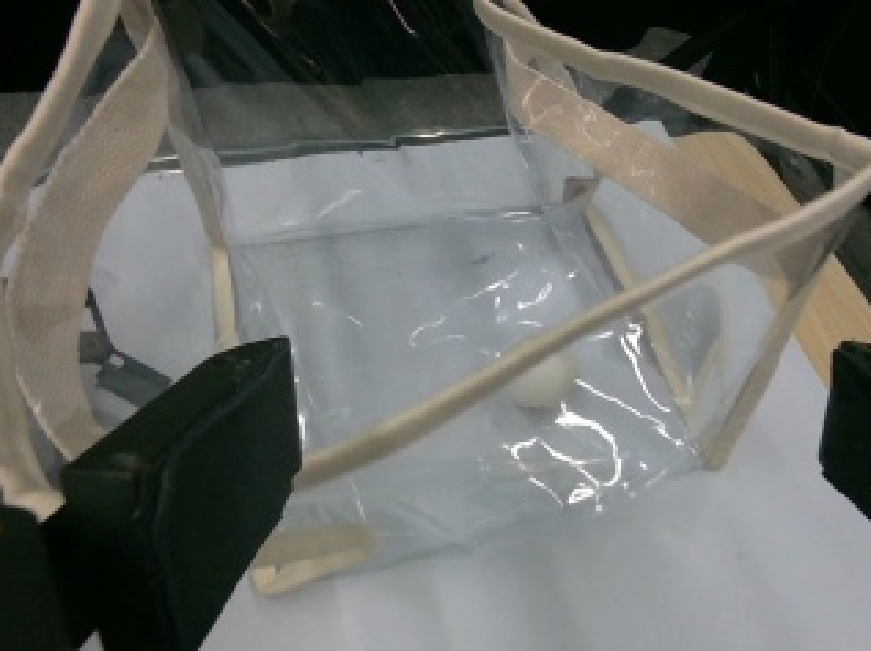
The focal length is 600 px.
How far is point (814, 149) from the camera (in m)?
0.185
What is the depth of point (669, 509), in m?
0.318
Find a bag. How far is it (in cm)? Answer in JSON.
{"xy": [528, 276], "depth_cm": 38.6}
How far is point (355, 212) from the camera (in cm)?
38.9
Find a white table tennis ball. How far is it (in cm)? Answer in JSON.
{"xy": [542, 388], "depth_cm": 34.4}
